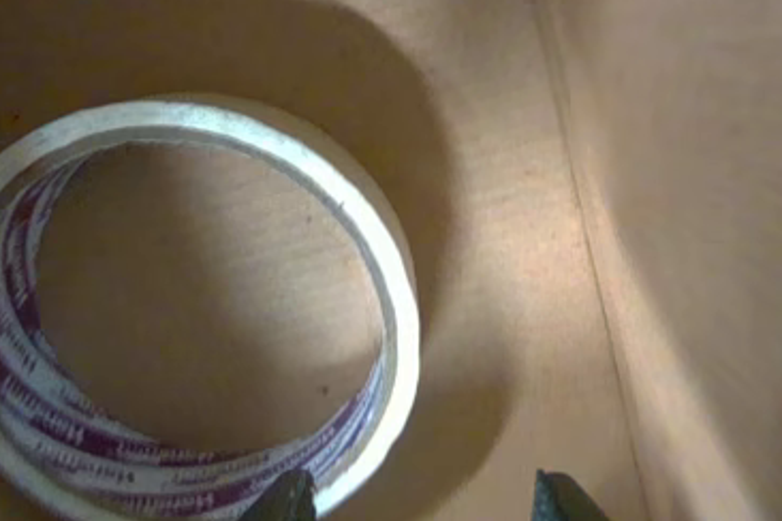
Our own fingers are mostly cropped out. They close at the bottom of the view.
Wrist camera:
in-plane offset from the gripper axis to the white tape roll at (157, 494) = 58 mm left, 38 mm down
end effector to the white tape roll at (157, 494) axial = 41 mm
